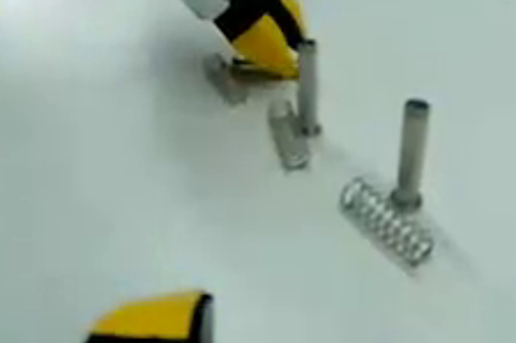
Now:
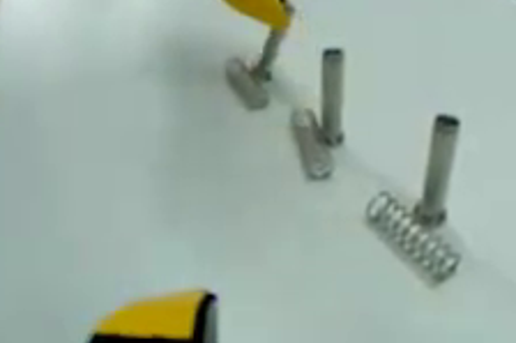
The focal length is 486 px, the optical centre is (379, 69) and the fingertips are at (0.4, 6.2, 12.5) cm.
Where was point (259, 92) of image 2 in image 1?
[238, 86]
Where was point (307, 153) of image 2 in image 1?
[283, 143]
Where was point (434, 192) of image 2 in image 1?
[408, 177]
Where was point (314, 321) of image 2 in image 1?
[293, 308]
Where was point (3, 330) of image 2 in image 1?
out of view
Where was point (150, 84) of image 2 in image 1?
[134, 81]
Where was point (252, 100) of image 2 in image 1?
[231, 94]
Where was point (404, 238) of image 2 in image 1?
[378, 224]
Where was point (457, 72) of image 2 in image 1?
[437, 64]
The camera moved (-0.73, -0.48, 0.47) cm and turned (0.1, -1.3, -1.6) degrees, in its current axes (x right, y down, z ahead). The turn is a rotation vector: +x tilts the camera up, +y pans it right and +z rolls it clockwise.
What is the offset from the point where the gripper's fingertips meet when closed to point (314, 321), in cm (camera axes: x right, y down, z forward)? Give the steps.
Same point in image 1: (293, 308)
Lens distortion: too large to triangulate
Depth by eye ≈ 17.2 cm
Right of the camera ≈ -2.6 cm
Down from the camera ≈ 9.9 cm
From the fingertips = (right, down, depth) - fingertips = (-2.6, 9.9, 17.2) - (0.4, 6.2, 12.5) = (-3.0, 3.7, 4.7) cm
Between the fingers? no
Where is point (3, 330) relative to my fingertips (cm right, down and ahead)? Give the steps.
Same point in image 1: out of view, so can't triangulate
Depth by eye ≈ 13.3 cm
Right of the camera ≈ -15.6 cm
Down from the camera ≈ 10.8 cm
From the fingertips = (right, down, depth) - fingertips = (-15.6, 10.8, 13.3) - (0.4, 6.2, 12.5) = (-16.0, 4.6, 0.8) cm
Between the fingers? no
